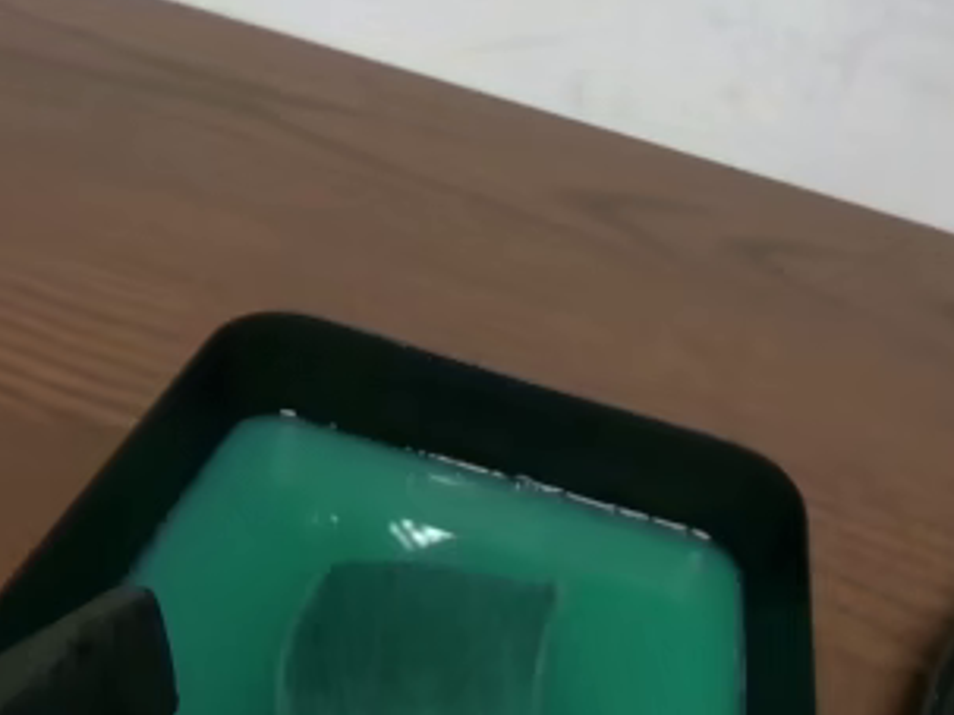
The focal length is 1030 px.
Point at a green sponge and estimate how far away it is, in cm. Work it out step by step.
Position in the image: (410, 659)
Opposite edges: (278, 705), (539, 705)
Span in the image = 539 - 278 = 261 px
Physical span ≈ 6.1 cm
Distance from the camera = focal length * physical span / span in the image = 1030 * 6.1 / 261 = 24.1 cm
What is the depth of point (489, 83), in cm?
60.2
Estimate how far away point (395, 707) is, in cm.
23.7
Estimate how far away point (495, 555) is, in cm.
31.3
